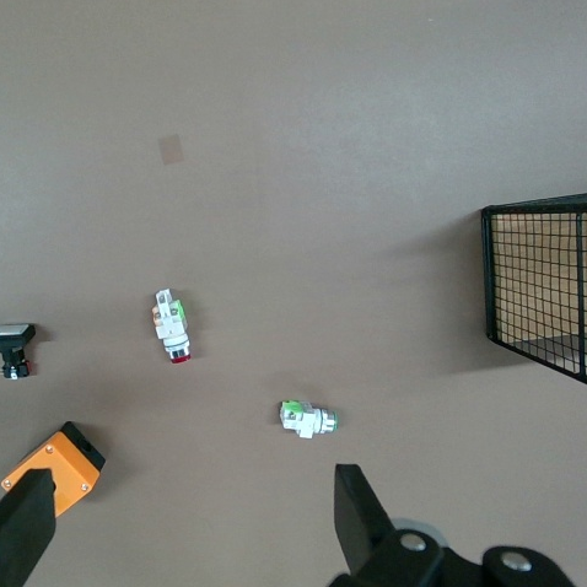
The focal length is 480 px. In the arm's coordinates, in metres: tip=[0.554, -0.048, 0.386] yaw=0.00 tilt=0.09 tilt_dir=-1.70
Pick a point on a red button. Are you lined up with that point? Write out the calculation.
Red button: pixel (173, 326)
Going straight down, the gripper lands at: (222, 292)
Gap right in the picture ≈ -0.053 m
Gap up in the picture ≈ -0.030 m
Picture right, in the arm's axes = (cos(yaw), sin(yaw)) = (cos(0.00), sin(0.00)) = (1.000, 0.000)
Picture up, in the arm's axes = (-sin(yaw), cos(yaw)) = (0.000, 1.000)
Move = gap right × picture right + gap up × picture up = -0.053 × (1.000, 0.000) + (-0.030) × (0.000, 1.000) = (-0.053, -0.030) m
Target = tip + move = (0.554, -0.048) + (-0.053, -0.030) = (0.501, -0.078) m
Length of the move = √((-0.053)² + (-0.030)²) = 0.061 m
Lined up (within 0.02 m)? 0.061 ≥ 0.02, so no
